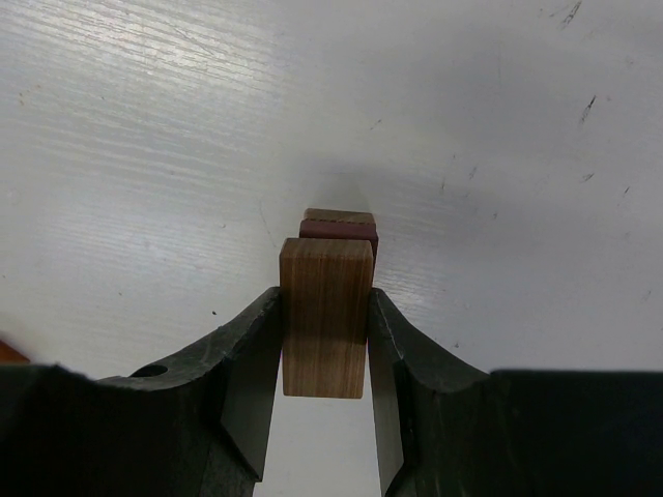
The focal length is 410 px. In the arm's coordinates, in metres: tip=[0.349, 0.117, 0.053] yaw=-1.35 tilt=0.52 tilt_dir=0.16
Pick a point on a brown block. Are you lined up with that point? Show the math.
Brown block: pixel (325, 273)
Spot straight below the gripper: (324, 297)
Offset right in the image: about 0.001 m
Offset up in the image: about 0.013 m
Image right, in the arm's axes = (cos(yaw), sin(yaw)) = (cos(-1.35), sin(-1.35)) = (0.219, -0.976)
Image up, in the arm's axes = (-sin(yaw), cos(yaw)) = (0.976, 0.219)
Move = offset right * image right + offset up * image up = 0.001 * (0.219, -0.976) + 0.013 * (0.976, 0.219) = (0.013, 0.002) m
Target = tip + move = (0.349, 0.117) + (0.013, 0.002) = (0.362, 0.119) m
Distance to move = sqrt(0.013^2 + 0.002^2) = 0.013 m
Lined up (within 0.02 m)? 0.013 < 0.02, so yes
